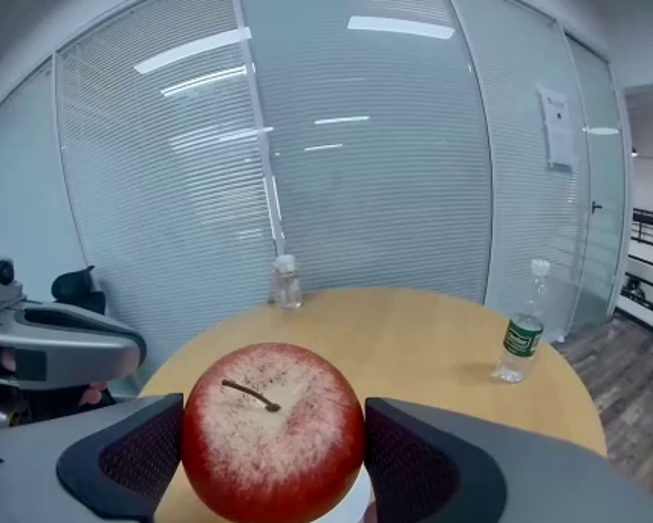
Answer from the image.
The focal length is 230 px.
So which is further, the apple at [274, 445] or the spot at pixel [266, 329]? Probably the spot at pixel [266, 329].
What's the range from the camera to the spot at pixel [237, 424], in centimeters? Roughly 5.7 centimeters from the viewpoint.
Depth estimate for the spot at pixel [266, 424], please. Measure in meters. It's about 0.059 meters away.
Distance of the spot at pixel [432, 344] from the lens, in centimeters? The camera is 52.1 centimeters from the spot at pixel [432, 344].
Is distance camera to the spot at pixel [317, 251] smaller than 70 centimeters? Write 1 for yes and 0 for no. 0
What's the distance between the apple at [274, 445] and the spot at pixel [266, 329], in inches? I'd say 24.9 inches.
